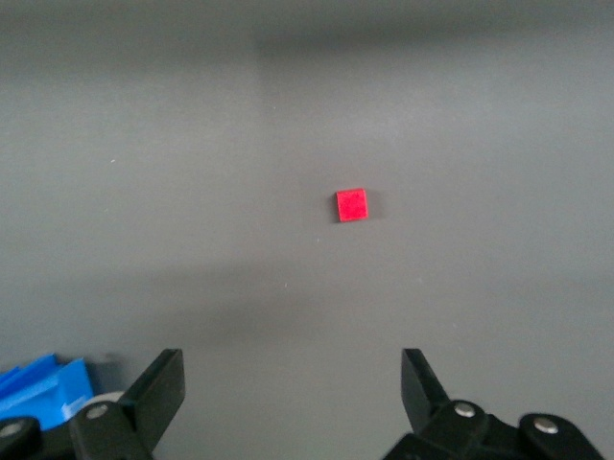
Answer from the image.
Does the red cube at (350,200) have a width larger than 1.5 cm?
yep
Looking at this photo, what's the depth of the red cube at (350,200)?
0.49 m
